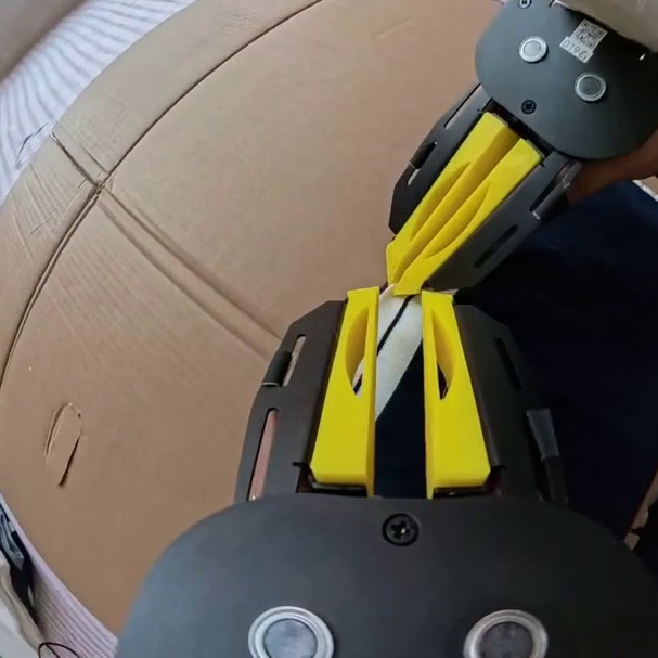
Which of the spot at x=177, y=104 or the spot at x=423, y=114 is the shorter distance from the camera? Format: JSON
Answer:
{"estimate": "spot at x=423, y=114"}
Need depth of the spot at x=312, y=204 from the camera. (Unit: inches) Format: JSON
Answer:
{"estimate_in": 12.3}
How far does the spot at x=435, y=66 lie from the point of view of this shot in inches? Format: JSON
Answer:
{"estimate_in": 12.8}
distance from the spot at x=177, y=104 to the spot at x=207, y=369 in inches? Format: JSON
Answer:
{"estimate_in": 15.8}
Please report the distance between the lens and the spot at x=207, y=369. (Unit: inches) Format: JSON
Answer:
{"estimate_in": 11.9}
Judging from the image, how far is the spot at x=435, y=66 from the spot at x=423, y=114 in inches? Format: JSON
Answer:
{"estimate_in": 4.7}
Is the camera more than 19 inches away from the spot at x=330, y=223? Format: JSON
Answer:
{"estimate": false}
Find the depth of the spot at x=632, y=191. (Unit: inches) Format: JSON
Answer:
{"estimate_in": 9.3}
